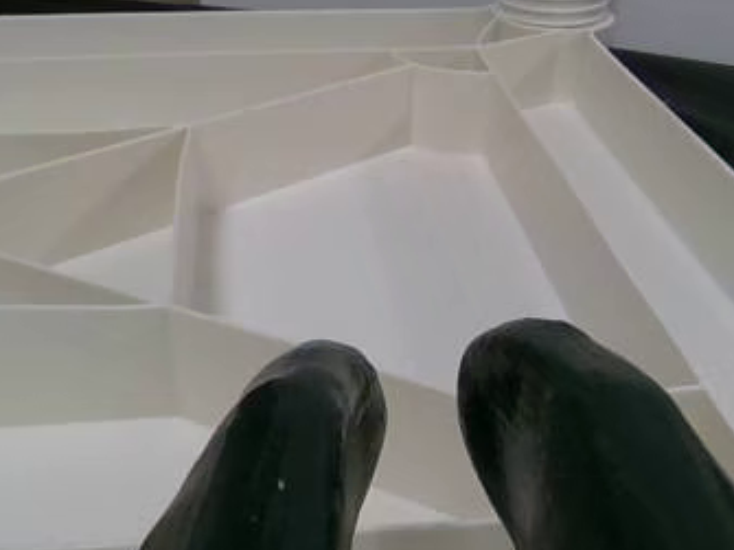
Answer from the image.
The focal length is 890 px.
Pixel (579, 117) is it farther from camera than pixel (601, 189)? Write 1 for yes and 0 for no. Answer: 1
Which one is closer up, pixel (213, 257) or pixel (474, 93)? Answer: pixel (213, 257)
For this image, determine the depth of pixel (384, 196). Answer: 27.5 cm
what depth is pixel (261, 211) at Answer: 26.2 cm
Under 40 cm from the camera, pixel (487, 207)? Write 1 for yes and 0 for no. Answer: 1
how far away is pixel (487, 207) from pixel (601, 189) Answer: 4.4 cm
